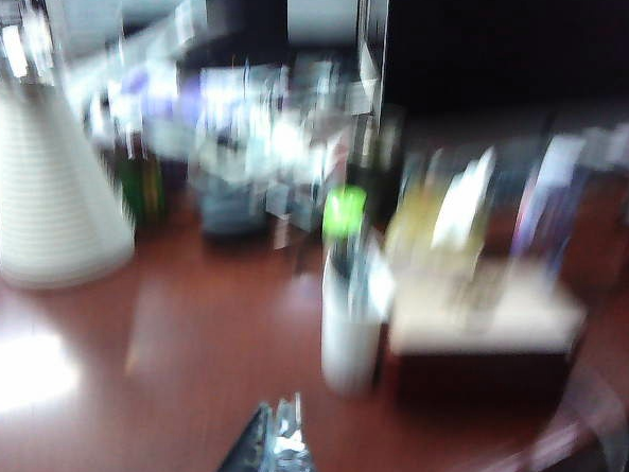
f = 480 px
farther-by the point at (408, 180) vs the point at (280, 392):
242 mm
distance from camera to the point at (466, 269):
446 mm
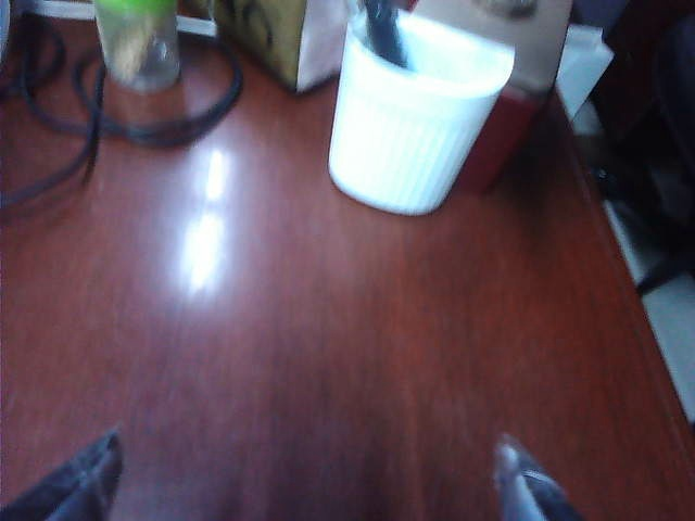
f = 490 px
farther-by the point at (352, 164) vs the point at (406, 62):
42 mm
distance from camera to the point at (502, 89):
278 mm
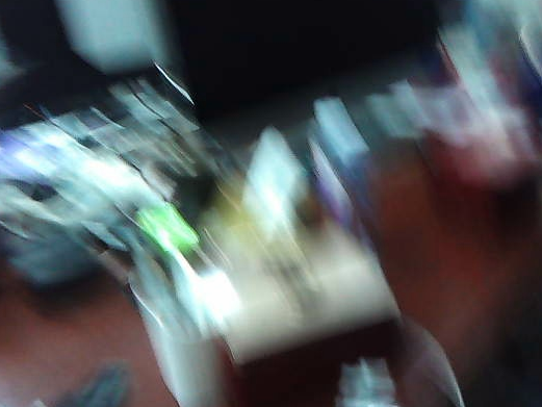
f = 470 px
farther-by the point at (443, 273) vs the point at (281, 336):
212 mm
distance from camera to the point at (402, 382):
445 mm
